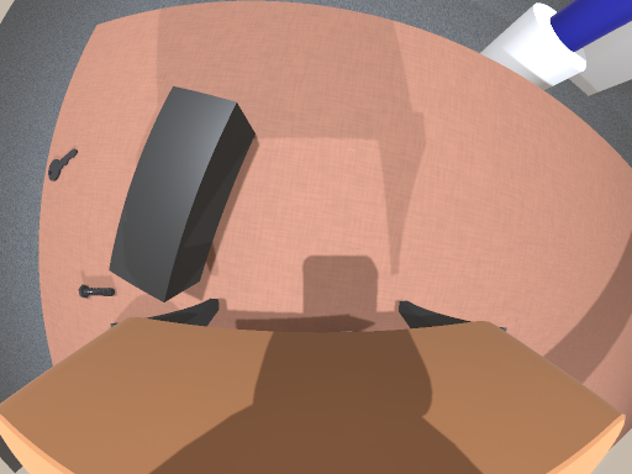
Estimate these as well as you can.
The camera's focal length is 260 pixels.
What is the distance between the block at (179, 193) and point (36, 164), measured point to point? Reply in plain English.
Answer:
Straight line: 181.4 centimeters.
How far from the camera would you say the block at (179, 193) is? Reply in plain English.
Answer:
It's about 10.3 centimeters away.
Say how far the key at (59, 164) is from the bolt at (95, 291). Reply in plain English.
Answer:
Somewhere around 11.3 centimeters.
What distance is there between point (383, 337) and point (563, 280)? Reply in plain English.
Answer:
Roughly 22.7 centimeters in a straight line.
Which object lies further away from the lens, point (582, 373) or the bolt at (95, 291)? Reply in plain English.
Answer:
Point (582, 373) is further away.
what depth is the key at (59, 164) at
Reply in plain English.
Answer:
Depth: 13.9 centimeters.
